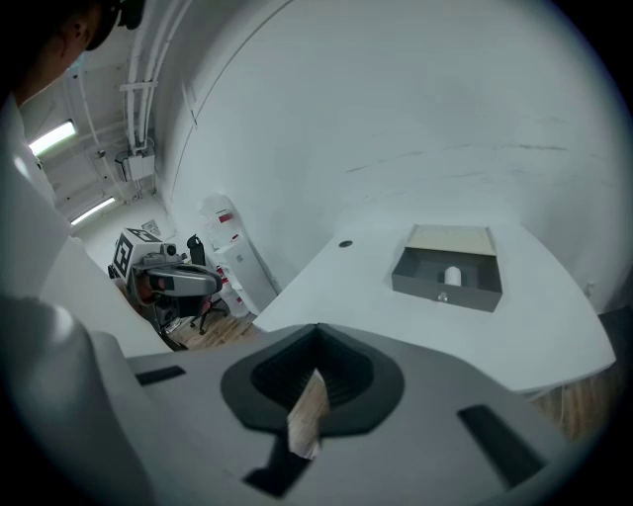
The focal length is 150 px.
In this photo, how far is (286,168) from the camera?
0.758m

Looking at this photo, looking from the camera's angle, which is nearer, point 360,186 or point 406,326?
point 406,326

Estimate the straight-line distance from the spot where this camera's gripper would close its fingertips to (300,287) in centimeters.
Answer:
41.0

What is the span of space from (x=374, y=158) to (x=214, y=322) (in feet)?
7.505

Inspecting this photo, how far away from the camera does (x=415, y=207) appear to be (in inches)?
21.12

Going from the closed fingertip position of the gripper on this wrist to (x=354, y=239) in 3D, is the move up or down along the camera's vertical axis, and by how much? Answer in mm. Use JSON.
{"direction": "up", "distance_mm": 109}

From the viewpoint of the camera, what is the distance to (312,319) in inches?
14.12

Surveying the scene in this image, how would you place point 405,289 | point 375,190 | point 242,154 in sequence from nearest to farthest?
point 405,289
point 375,190
point 242,154

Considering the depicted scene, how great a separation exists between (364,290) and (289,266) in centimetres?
88.1

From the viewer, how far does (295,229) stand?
0.958 m

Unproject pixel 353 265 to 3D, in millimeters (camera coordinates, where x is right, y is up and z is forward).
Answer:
(125, -49, 514)

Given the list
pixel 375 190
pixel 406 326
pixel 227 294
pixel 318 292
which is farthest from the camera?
pixel 227 294

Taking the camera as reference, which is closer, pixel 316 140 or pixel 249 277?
pixel 316 140

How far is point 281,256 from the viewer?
1185mm

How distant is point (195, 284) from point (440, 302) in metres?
0.450

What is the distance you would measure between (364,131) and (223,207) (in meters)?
1.191

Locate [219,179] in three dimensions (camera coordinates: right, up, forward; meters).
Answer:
(-0.897, 0.657, 1.135)

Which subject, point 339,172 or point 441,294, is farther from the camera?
point 339,172

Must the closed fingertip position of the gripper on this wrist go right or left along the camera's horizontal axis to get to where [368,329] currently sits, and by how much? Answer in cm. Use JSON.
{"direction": "right", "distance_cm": 11.3}

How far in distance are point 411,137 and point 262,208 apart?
37.80 inches

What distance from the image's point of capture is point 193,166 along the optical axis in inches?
51.41

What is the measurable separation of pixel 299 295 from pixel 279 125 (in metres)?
0.836

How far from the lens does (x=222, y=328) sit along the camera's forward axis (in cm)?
146.0

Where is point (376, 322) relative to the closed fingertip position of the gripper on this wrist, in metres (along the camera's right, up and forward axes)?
(0.133, -0.100, 0.185)

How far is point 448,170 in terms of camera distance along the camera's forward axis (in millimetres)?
402

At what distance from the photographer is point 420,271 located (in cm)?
36.1

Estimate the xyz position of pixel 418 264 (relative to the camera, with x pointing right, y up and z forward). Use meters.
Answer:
(0.292, -0.037, 0.383)
